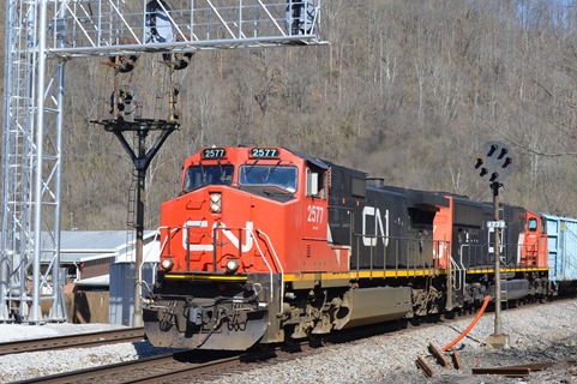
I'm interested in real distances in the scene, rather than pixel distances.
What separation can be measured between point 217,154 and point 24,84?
10.4 m

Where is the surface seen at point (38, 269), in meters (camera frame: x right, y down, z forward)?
(-6.52, 2.02, 24.22)

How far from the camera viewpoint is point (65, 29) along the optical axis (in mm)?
24818

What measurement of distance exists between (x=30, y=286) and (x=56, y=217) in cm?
805

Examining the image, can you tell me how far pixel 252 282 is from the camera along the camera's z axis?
15.4m

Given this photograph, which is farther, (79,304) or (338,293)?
(79,304)

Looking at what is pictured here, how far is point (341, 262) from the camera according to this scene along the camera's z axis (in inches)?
723

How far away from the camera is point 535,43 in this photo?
29491 millimetres

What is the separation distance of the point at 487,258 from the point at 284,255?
50.1ft

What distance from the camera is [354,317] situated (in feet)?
61.9

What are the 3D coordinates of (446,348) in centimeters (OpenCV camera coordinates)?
(325, 321, 1909)

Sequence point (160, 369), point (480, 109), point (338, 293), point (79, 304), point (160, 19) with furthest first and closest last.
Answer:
point (480, 109)
point (79, 304)
point (160, 19)
point (338, 293)
point (160, 369)

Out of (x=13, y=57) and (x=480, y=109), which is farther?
(x=480, y=109)

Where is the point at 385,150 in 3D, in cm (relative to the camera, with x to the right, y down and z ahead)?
(322, -137, 3058)

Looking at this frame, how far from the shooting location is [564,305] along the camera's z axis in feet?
106

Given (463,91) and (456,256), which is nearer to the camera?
(456,256)

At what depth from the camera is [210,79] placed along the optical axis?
226ft

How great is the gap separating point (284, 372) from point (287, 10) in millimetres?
9711

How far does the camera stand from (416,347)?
758 inches

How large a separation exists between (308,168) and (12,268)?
11.5 m

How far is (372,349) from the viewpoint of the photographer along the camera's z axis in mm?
18269

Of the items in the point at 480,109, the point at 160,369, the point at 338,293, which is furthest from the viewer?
the point at 480,109

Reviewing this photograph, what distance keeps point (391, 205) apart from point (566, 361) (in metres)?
7.04
